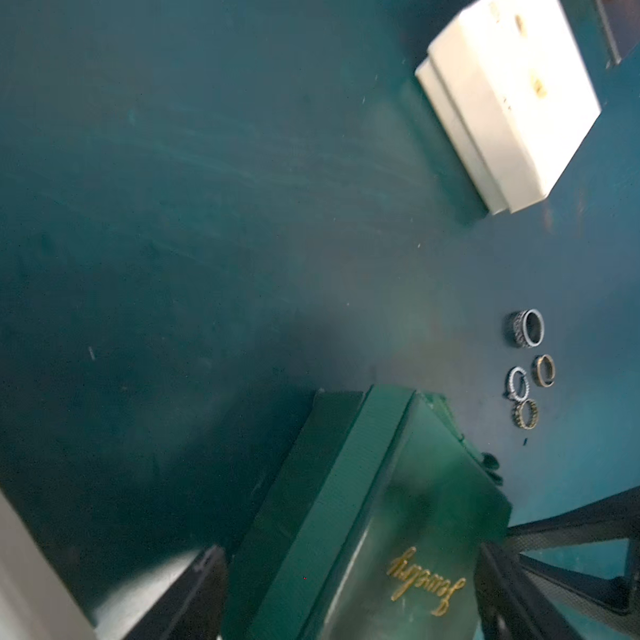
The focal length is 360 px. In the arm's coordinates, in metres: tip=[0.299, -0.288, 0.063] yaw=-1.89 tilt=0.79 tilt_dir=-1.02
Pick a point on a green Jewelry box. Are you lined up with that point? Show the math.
Green Jewelry box: at (383, 505)
Going straight down, the gripper lands at: (348, 537)
Error right in the image ≈ 0.010 m
Error up in the image ≈ 0.007 m
Image right, in the arm's axes = (cos(yaw), sin(yaw)) = (cos(-1.89), sin(-1.89)) = (-0.314, -0.949)
Image up, in the arm's axes = (-sin(yaw), cos(yaw)) = (0.949, -0.314)
Move = error right × image right + error up × image up = 0.010 × (-0.314, -0.949) + 0.007 × (0.949, -0.314) = (0.004, -0.012) m
Target = tip + move = (0.299, -0.288) + (0.004, -0.012) = (0.303, -0.300) m
Length of the move = √(0.004² + (-0.012)²) = 0.013 m
Lined up (within 0.02 m)? 0.013 < 0.02, so yes
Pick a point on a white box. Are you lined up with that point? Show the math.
White box: at (504, 81)
Going straight down, the gripper lands at: (348, 537)
Error right in the image ≈ 0.087 m
Error up in the image ≈ 0.166 m
Image right, in the arm's axes = (cos(yaw), sin(yaw)) = (cos(-1.89), sin(-1.89)) = (-0.314, -0.949)
Image up, in the arm's axes = (-sin(yaw), cos(yaw)) = (0.949, -0.314)
Move = error right × image right + error up × image up = 0.087 × (-0.314, -0.949) + 0.166 × (0.949, -0.314) = (0.130, -0.135) m
Target = tip + move = (0.299, -0.288) + (0.130, -0.135) = (0.429, -0.423) m
Length of the move = √(0.130² + (-0.135)²) = 0.187 m
Lined up (within 0.02 m)? 0.187 ≥ 0.02, so no
